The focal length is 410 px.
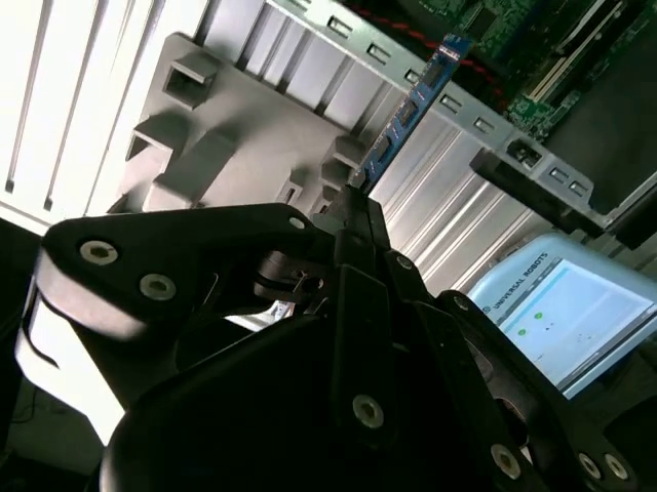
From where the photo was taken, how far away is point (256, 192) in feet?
1.35

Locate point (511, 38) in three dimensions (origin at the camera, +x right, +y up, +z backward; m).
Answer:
(0.148, 0.164, -0.323)

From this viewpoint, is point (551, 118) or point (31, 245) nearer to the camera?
point (551, 118)

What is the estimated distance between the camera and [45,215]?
442 millimetres

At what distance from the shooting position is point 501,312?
441 millimetres

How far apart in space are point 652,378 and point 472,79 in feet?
6.24

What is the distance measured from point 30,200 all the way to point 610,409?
2.19 meters

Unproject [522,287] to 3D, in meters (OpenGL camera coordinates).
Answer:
(0.203, -0.047, -0.423)

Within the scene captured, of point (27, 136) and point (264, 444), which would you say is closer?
point (264, 444)

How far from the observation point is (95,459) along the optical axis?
1.92 metres

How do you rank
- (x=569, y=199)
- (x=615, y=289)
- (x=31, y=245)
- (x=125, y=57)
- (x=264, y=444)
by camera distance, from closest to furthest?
1. (x=264, y=444)
2. (x=569, y=199)
3. (x=125, y=57)
4. (x=615, y=289)
5. (x=31, y=245)

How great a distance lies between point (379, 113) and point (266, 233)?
0.30 meters

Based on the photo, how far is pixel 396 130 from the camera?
0.16m

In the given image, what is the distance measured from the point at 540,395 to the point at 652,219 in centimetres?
20.1

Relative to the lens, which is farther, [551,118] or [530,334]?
[530,334]

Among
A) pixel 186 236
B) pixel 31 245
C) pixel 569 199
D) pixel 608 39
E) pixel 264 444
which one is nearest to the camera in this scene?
pixel 264 444

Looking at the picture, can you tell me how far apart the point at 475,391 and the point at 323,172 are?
0.30 m

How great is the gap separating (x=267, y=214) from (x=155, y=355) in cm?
4.9

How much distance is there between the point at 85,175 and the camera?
0.41m

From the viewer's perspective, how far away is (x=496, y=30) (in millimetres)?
324

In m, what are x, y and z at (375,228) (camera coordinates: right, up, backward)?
(0.017, 0.005, -0.144)

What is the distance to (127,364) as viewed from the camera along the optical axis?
0.07 m

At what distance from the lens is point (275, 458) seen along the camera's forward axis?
0.197 ft
